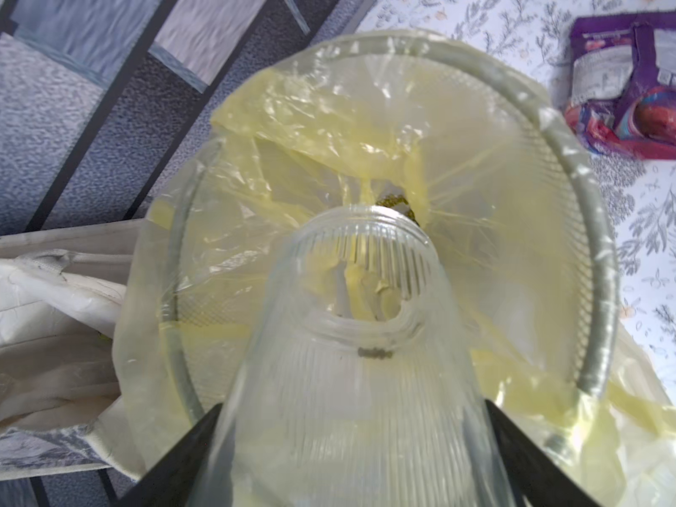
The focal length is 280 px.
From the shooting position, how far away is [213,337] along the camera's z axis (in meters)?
0.18

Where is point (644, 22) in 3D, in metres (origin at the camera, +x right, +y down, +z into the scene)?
(0.333, -0.236, 0.295)

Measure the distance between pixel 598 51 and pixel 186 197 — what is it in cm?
44.1

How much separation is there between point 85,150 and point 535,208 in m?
0.49

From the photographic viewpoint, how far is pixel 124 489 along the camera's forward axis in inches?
22.54

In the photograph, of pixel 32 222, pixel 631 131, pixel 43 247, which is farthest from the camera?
pixel 32 222

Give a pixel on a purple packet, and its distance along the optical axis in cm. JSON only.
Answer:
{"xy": [641, 88], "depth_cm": 27.7}

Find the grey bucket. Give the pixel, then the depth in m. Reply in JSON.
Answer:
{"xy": [588, 220], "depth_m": 0.109}

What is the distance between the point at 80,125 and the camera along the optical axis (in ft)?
1.16

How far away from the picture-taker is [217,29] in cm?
38.2

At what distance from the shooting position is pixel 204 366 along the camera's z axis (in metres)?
0.17

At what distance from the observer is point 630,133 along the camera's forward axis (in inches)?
11.48

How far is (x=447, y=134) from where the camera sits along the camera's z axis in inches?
6.09

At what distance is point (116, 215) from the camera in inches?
17.74

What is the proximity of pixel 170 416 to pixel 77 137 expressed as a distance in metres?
0.36

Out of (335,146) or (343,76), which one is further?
(335,146)

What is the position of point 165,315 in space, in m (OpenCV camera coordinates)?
(-0.104, 0.035, 0.177)

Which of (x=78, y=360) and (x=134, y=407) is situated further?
(x=78, y=360)

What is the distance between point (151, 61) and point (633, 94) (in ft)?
1.78

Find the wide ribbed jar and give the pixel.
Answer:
(355, 373)
